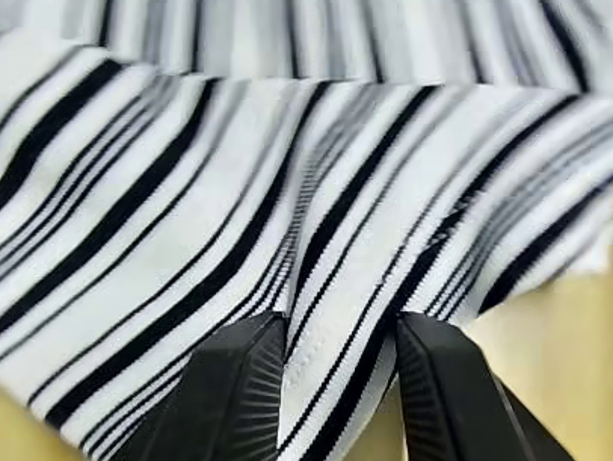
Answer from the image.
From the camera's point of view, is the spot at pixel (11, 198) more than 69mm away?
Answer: yes
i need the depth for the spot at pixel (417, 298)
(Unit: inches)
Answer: 4.0in
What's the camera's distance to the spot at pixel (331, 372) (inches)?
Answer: 3.8in
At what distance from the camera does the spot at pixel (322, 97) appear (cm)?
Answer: 12.1cm
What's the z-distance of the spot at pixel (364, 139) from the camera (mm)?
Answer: 116mm
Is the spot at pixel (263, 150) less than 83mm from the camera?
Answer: no
